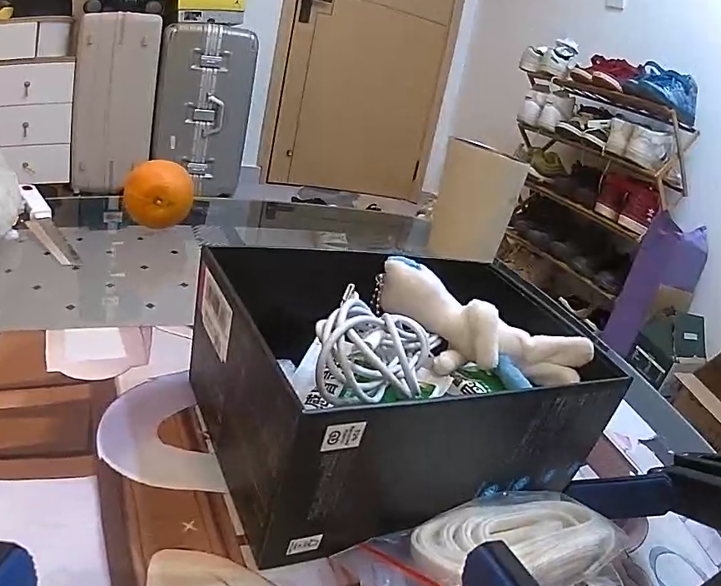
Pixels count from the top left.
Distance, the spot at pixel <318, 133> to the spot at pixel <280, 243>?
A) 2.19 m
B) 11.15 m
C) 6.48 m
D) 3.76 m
A
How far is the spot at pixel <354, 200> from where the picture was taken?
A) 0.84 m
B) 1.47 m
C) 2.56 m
C
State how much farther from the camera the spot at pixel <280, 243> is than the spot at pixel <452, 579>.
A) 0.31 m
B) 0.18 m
A
